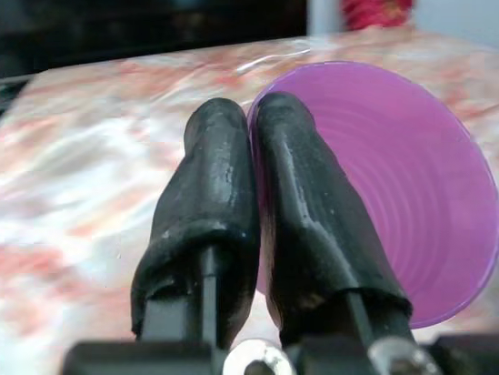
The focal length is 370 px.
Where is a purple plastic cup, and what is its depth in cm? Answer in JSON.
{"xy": [417, 170], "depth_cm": 12.3}
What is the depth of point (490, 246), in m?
0.10
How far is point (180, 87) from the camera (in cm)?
63.5
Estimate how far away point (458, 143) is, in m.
0.12
